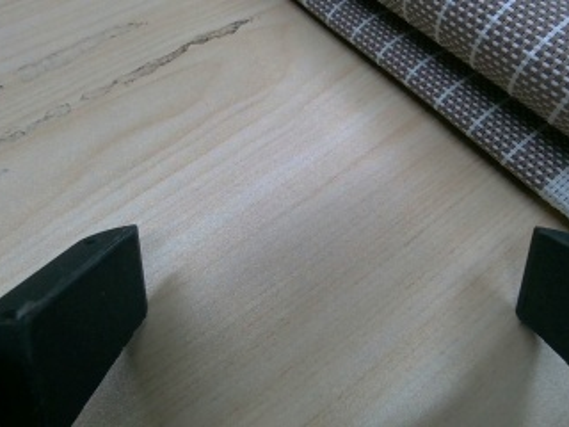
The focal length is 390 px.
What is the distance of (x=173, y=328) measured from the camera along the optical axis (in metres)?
0.096

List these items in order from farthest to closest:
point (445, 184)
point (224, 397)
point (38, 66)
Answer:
point (38, 66)
point (445, 184)
point (224, 397)

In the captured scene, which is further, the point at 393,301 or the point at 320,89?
the point at 320,89

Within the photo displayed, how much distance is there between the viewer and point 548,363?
0.089 m

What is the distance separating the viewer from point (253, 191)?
112 millimetres

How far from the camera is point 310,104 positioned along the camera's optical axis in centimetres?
12.6

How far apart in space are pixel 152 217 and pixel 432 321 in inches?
3.13

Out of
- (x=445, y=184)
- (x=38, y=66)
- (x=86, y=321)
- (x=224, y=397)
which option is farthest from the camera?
(x=38, y=66)

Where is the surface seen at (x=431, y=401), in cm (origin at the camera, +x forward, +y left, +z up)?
(8.6, -3.3, -4.3)

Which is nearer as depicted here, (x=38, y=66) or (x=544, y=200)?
(x=544, y=200)

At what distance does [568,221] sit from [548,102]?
1.36 inches

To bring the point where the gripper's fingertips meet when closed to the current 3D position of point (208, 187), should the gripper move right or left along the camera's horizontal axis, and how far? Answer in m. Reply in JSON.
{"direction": "left", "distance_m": 0.035}

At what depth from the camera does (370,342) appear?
93mm

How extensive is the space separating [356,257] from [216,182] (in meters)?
0.046

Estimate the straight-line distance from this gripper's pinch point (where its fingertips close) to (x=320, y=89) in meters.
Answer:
0.051

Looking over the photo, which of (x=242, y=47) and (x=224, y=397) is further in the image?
(x=242, y=47)

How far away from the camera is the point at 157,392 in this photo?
0.294 ft

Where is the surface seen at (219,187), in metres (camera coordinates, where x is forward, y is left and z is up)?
(0.113, 0.019, 0.007)

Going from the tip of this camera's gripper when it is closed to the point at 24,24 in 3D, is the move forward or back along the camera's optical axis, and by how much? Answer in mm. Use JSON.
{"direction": "forward", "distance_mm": 34}

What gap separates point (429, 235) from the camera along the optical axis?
104 millimetres

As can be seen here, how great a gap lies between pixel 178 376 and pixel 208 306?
0.056 feet

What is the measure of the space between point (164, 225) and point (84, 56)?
0.077m

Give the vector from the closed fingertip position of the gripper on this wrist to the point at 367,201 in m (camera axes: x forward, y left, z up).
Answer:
(-0.004, -0.010, 0.011)

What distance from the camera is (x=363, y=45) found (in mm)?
129

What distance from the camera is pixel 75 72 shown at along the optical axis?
0.443ft

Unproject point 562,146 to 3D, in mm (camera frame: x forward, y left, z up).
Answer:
(101, -75, 18)

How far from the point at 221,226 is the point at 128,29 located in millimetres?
90
